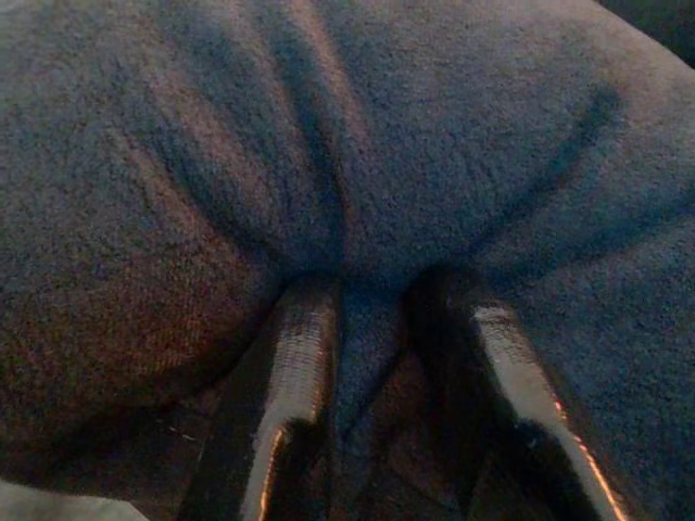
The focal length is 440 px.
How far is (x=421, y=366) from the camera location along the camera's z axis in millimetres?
95

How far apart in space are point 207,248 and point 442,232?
0.047 meters

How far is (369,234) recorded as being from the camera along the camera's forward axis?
0.296 feet

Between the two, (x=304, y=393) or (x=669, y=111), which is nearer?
(x=304, y=393)

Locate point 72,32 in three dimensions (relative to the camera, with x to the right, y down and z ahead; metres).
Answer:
(-0.056, -0.046, 0.087)

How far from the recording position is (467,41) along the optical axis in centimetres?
9.2

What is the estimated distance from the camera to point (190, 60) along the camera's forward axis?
85mm

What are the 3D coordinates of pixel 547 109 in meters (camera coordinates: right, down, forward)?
(0.041, -0.032, 0.092)

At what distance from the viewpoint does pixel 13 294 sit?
7.3 cm

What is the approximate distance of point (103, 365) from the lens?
0.080m

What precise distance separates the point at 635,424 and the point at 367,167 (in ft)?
0.235

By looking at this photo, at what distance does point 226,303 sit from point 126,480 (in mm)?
47

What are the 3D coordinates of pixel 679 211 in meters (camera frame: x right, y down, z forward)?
(0.069, -0.011, 0.093)

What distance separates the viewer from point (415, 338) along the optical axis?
3.75 inches

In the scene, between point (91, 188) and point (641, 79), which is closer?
point (91, 188)

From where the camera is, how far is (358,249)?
0.300 ft

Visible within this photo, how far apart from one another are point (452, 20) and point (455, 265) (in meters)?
0.052

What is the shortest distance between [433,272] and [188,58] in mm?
65

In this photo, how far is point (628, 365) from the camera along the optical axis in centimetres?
8.8

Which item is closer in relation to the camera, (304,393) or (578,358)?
(304,393)

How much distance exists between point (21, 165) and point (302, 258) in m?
0.053
